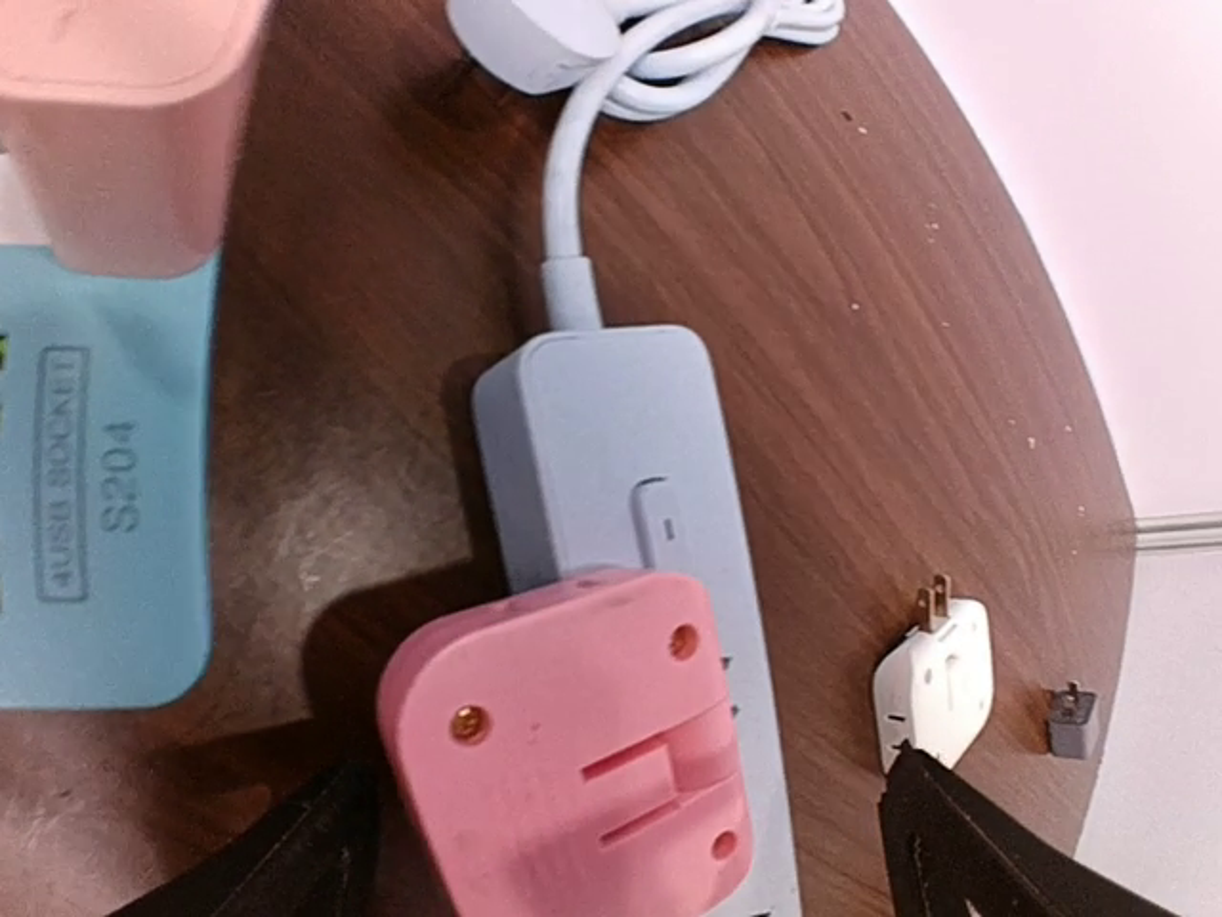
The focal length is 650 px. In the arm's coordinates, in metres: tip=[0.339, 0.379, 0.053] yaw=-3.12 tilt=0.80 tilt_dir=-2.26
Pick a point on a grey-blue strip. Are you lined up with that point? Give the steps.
Grey-blue strip: at (590, 440)
Going straight down, the gripper lands at: (630, 801)
Offset right in the picture ≈ 0.001 m
Offset up in the picture ≈ 0.060 m
Picture right, in the arm's axes = (cos(yaw), sin(yaw)) = (cos(-3.12), sin(-3.12)) = (-1.000, -0.022)
Picture up, in the arm's axes = (-sin(yaw), cos(yaw)) = (0.022, -1.000)
Move = offset right * picture right + offset up * picture up = 0.001 * (-1.000, -0.022) + 0.060 * (0.022, -1.000) = (0.000, -0.060) m
Target = tip + move = (0.339, 0.379) + (0.000, -0.060) = (0.339, 0.319) m
Length of the move = sqrt(0.000^2 + (-0.060)^2) = 0.060 m
Lined up (within 0.02 m)? 0.060 >= 0.02, so no
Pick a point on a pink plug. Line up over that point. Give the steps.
Pink plug: at (556, 746)
Going straight down, the gripper lands at: (630, 801)
Offset right in the picture ≈ -0.014 m
Offset up in the picture ≈ 0.012 m
Picture right, in the arm's axes = (cos(yaw), sin(yaw)) = (cos(-3.12), sin(-3.12)) = (-1.000, -0.022)
Picture up, in the arm's axes = (-sin(yaw), cos(yaw)) = (0.022, -1.000)
Move = offset right * picture right + offset up * picture up = -0.014 * (-1.000, -0.022) + 0.012 * (0.022, -1.000) = (0.014, -0.012) m
Target = tip + move = (0.339, 0.379) + (0.014, -0.012) = (0.353, 0.367) m
Length of the move = sqrt(0.014^2 + (-0.012)^2) = 0.018 m
Lined up already (within 0.02 m)? 0.018 < 0.02, so yes
